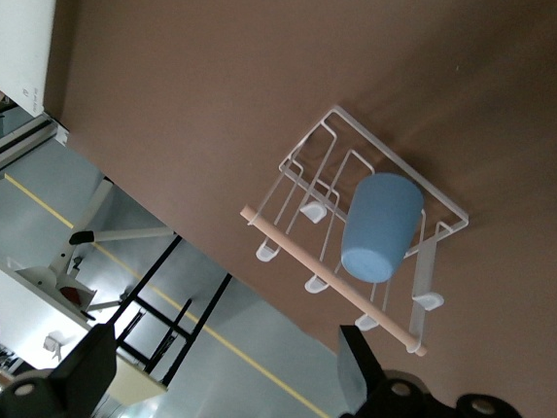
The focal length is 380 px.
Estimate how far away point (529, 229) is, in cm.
44.7
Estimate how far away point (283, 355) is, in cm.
260.7
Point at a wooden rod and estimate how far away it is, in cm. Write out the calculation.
Pixel: (328, 278)
Edges: (243, 209), (424, 354)
Apparent size = sqrt((424 - 243)**2 + (354 - 209)**2) = 232 px
True size ~ 25.2 cm
Distance from the camera = focal length * true size / apparent size = 380 * 25.2 / 232 = 41.3 cm
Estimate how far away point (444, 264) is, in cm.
53.5
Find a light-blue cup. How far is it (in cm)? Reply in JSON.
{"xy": [382, 226], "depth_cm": 38.1}
